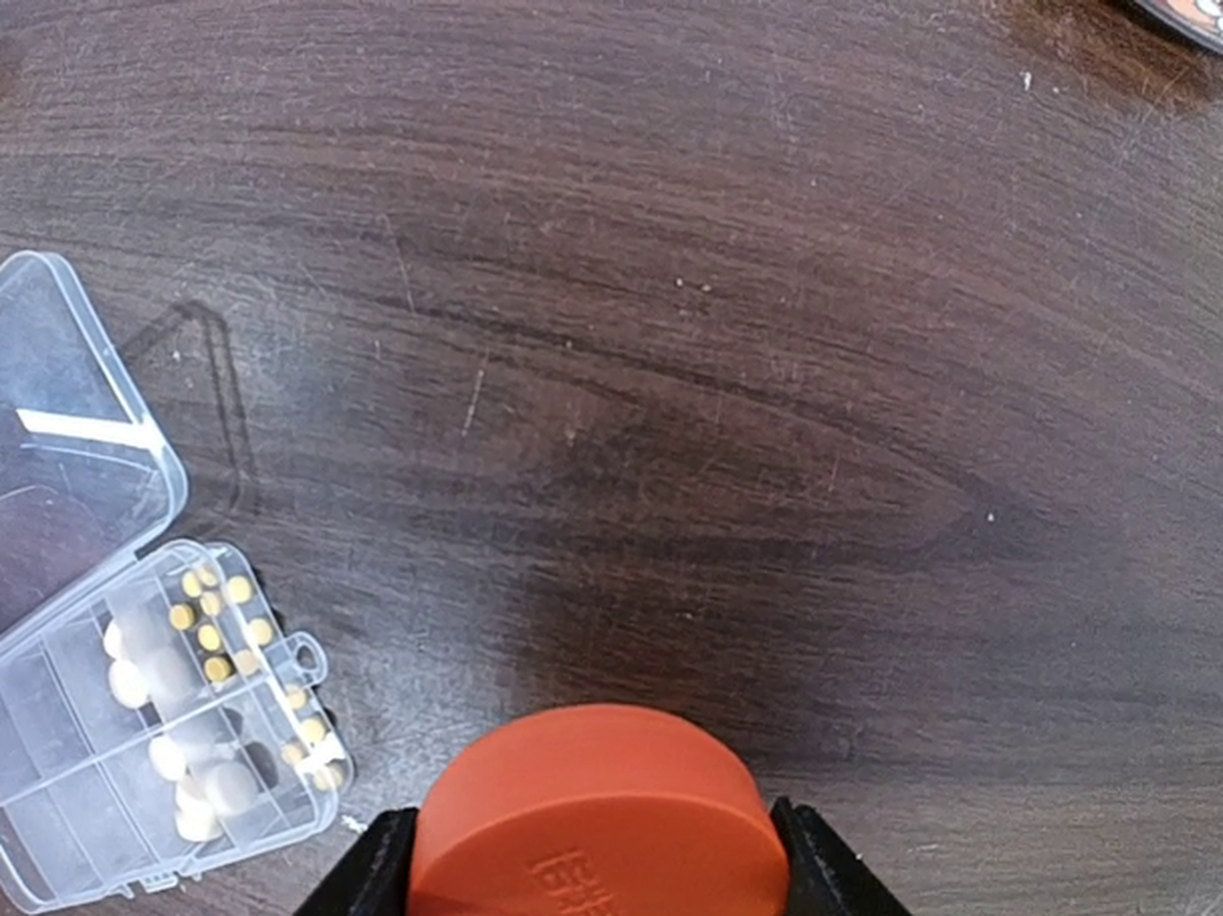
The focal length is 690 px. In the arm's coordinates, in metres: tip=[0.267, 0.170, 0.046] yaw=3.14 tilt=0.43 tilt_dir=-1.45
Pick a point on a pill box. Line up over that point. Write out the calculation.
Pill box: at (59, 479)
Spot straight below the gripper: (598, 845)
Offset right in the picture ≈ -0.131 m
Offset up in the picture ≈ 0.058 m
Picture right, in the arm's axes = (cos(yaw), sin(yaw)) = (cos(3.14), sin(3.14)) = (-1.000, 0.002)
Picture up, in the arm's axes = (-sin(yaw), cos(yaw)) = (-0.002, -1.000)
Move = offset right × picture right + offset up × picture up = -0.131 × (-1.000, 0.002) + 0.058 × (-0.002, -1.000) = (0.131, -0.058) m
Target = tip + move = (0.267, 0.170) + (0.131, -0.058) = (0.398, 0.112) m
Length of the move = √(0.131² + (-0.058)²) = 0.143 m
Lined up before moving (within 0.02 m)? 0.143 ≥ 0.02, so no
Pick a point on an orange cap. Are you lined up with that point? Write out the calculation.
Orange cap: at (598, 836)
Spot straight below the gripper: (598, 845)
Offset right in the picture ≈ 0.002 m
Offset up in the picture ≈ 0.014 m
Picture right, in the arm's axes = (cos(yaw), sin(yaw)) = (cos(3.14), sin(3.14)) = (-1.000, 0.002)
Picture up, in the arm's axes = (-sin(yaw), cos(yaw)) = (-0.002, -1.000)
Move = offset right × picture right + offset up × picture up = 0.002 × (-1.000, 0.002) + 0.014 × (-0.002, -1.000) = (-0.002, -0.014) m
Target = tip + move = (0.267, 0.170) + (-0.002, -0.014) = (0.265, 0.156) m
Length of the move = √((-0.002)² + (-0.014)²) = 0.014 m
Lined up (within 0.02 m)? 0.014 < 0.02, so yes
